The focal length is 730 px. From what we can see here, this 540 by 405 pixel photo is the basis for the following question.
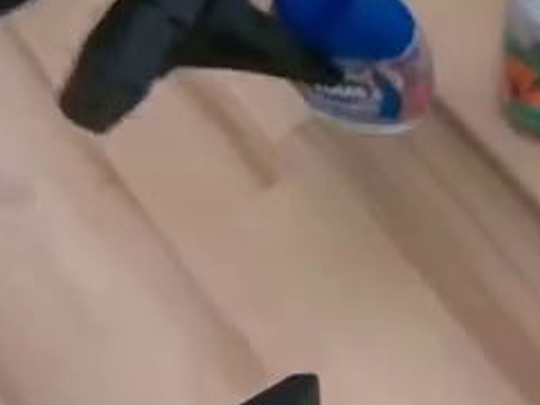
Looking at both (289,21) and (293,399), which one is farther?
(289,21)

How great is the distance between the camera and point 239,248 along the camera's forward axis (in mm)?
493

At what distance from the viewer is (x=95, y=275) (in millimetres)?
509

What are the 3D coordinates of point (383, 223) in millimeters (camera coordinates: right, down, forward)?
(74, 14, 475)

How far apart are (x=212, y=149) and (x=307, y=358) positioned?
0.536ft

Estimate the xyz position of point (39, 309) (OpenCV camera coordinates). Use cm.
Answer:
(-14.3, 7.0, 50.8)

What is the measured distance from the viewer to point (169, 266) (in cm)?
49.9

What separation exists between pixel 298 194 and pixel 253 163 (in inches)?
1.58

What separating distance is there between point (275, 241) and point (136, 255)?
91 millimetres

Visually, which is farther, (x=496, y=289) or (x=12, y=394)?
(x=12, y=394)

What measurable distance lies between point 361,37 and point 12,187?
31.4cm

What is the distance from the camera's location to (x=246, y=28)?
0.317 meters

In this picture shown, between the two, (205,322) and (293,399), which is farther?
(205,322)

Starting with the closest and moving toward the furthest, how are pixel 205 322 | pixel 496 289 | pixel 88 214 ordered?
pixel 496 289 → pixel 205 322 → pixel 88 214

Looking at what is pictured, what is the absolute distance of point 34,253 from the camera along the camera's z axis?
1.726 feet

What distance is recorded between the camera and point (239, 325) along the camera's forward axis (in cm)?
47.1

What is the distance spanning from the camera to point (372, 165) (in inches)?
19.50

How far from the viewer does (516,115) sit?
1.361 ft

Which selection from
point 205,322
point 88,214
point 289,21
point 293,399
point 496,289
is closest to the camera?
point 293,399

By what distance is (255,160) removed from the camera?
0.518 metres

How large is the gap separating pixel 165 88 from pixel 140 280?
0.467 feet

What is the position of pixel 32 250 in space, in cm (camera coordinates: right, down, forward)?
(-15.1, 3.4, 52.7)

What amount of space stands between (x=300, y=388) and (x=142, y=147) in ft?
1.487
